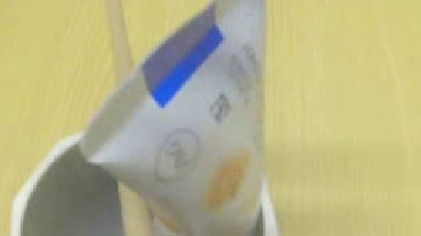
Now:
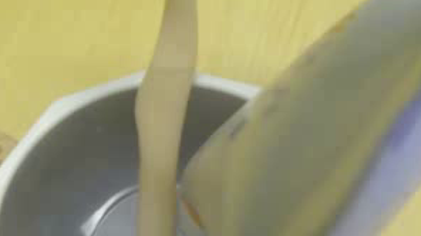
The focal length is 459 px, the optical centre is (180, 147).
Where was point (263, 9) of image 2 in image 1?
[83, 36]
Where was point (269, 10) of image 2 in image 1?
[88, 36]
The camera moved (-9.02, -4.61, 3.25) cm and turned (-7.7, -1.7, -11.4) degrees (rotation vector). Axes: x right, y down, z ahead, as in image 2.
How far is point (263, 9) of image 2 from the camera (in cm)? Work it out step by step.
Same point in image 1: (83, 36)
Lens distortion: too large to triangulate
Depth by eye ≈ 27.4 cm
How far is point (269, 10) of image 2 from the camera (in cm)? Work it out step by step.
Same point in image 1: (88, 36)
Lens distortion: too large to triangulate
Depth by eye ≈ 27.3 cm
